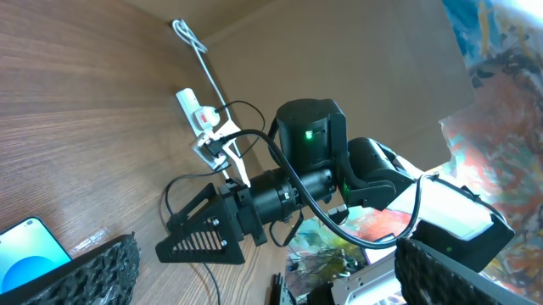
Pointing the fingers straight at the phone near <32, 253> calls for a shift of 19.5 cm left and 10.0 cm down.
Moving straight along its axis, the tool tip reaches the level of the phone near <32, 253> after 9.2 cm.
